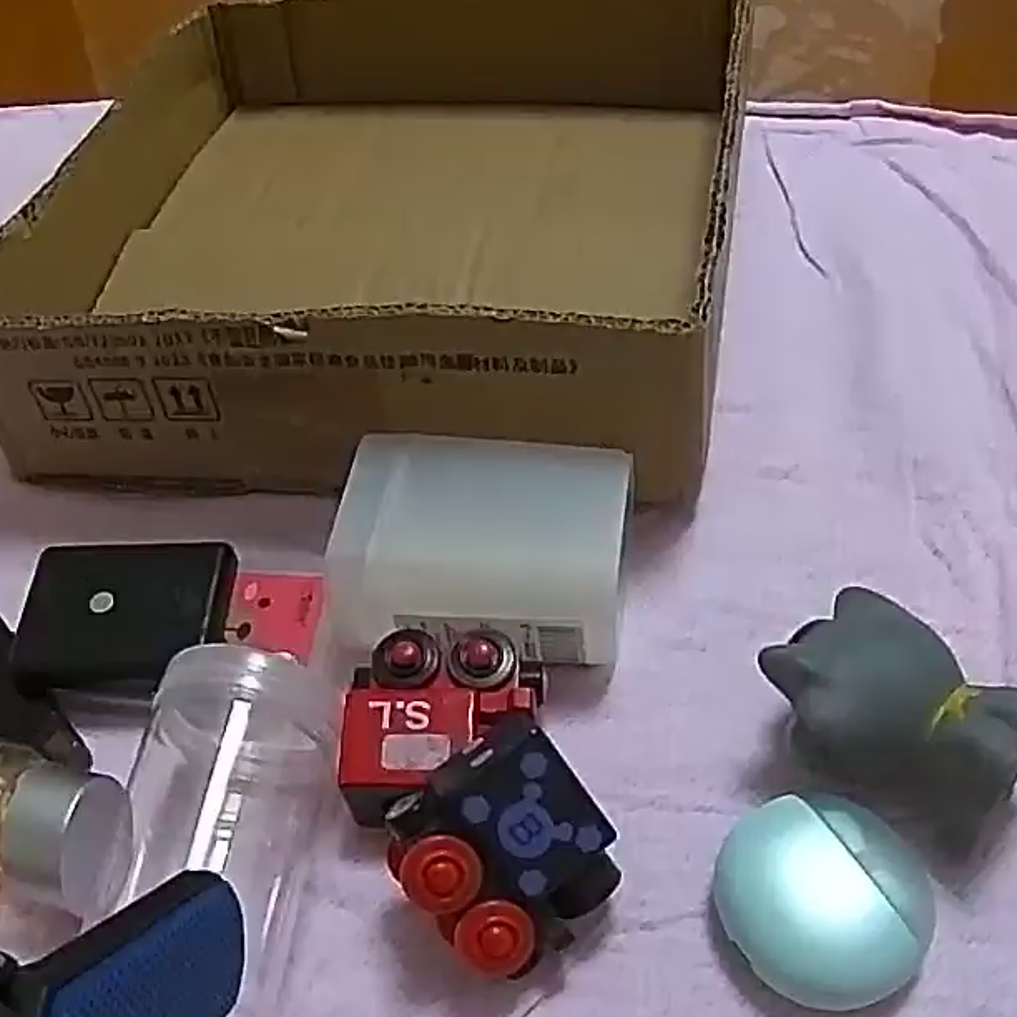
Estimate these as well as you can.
**Question:** Is a teal case in the frame? Yes or no?
**Answer:** yes

**Question:** Where in the image do you see the empty cardboard box, and how far from the camera (in mm)?
**Answer:** (339, 422), 377mm

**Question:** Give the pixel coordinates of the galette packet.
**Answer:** can't see any galette packet

**Question:** Compute the depth of the black toy wagon located at (506, 854) in camera coordinates. Answer in mm.
**Answer:** 288

**Question:** Locate a red toy train and estimate the distance from the camera (mm).
**Answer:** (422, 722), 321mm

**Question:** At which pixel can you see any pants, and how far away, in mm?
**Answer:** pants not visible

